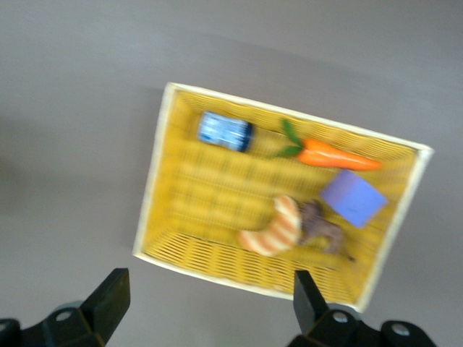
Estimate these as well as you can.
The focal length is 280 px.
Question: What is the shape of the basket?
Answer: The basket is rectangular.

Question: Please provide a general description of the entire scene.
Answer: A yellow basket with a pale rim rests on a plain grey surface and holds several small items, including a toy carrot, a bluish-purple block, a blue and white can-like object, a curved striped object and a brown animal figurine. Two black gripper fingers are visible along the lower edge of the view. The image is somewhat blurry.

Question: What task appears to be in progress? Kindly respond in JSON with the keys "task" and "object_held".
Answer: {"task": "possibly picking items from or placing items into a basket", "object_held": null}

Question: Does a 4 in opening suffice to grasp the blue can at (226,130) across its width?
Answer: Yes.

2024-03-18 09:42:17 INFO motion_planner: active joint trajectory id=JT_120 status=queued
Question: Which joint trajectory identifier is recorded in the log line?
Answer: The identifier is JT_120.

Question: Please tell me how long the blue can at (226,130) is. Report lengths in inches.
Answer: 3.1 in.

